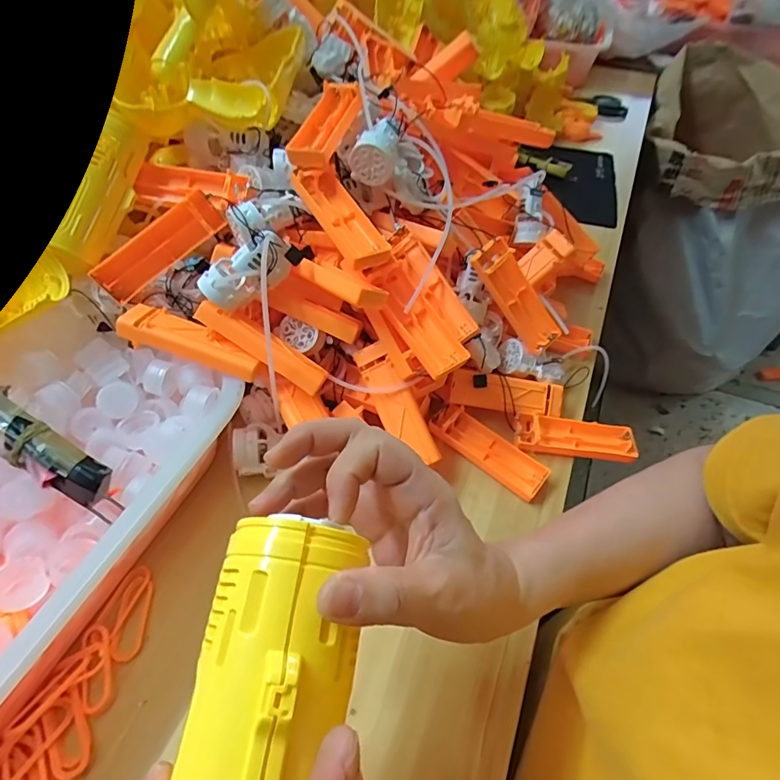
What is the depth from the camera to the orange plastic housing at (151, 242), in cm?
37.6
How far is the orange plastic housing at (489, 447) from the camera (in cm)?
41.9
